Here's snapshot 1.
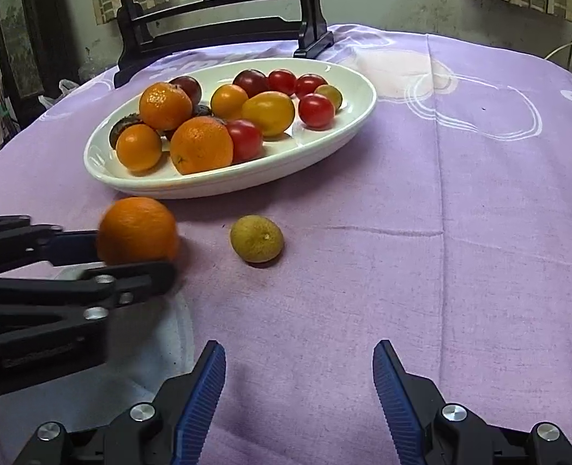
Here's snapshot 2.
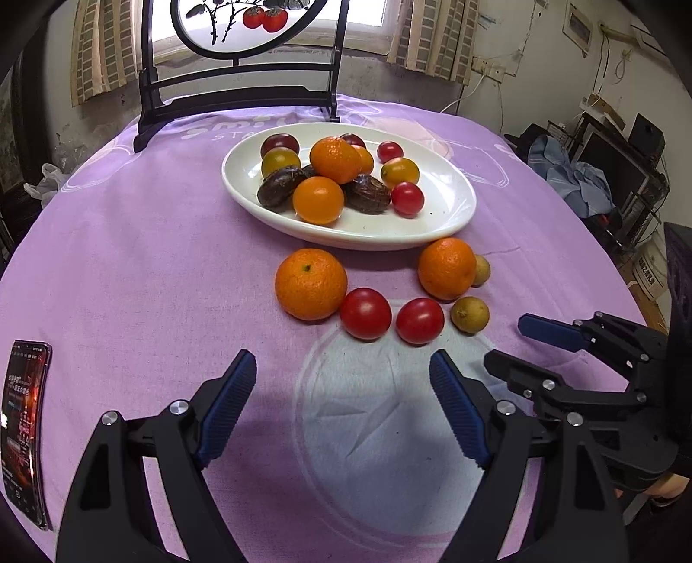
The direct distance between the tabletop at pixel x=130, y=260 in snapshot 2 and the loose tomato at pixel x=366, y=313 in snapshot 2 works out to 0.19 meters.
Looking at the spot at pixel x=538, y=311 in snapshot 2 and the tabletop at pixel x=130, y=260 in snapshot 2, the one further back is the spot at pixel x=538, y=311 in snapshot 2.
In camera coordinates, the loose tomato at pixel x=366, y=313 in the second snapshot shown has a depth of 0.15 meters.
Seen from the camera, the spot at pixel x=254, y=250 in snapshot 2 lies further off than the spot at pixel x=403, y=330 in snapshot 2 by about 0.04 meters.
